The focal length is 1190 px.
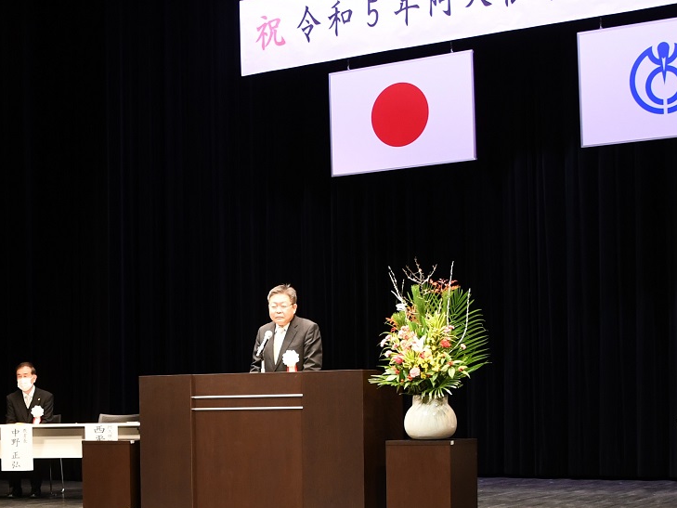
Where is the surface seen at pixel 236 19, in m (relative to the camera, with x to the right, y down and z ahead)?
(-0.97, -2.21, 11.34)

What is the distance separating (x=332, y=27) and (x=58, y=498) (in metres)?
4.37

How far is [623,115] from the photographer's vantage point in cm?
864

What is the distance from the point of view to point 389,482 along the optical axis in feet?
20.6

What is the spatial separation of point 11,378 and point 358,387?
584 centimetres

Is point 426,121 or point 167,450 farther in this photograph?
point 426,121

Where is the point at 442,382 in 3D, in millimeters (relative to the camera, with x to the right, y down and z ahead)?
(547, 675, 6273)

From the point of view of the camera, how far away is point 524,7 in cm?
896

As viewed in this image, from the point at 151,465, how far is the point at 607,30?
4.58 m

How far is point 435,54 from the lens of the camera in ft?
33.2

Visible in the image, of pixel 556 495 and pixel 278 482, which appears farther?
pixel 556 495

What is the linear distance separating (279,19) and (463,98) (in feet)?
5.89

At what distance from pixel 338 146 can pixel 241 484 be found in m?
4.03

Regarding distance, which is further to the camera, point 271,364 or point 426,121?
point 426,121

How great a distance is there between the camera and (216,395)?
6.79 meters

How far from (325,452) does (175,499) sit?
108 centimetres

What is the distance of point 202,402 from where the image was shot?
6.85 metres

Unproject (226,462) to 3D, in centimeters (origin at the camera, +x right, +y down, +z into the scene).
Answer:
(-64, 119, 672)

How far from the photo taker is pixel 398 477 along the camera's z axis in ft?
20.5

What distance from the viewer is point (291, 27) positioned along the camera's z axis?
32.9ft

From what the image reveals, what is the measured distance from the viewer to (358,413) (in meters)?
6.27
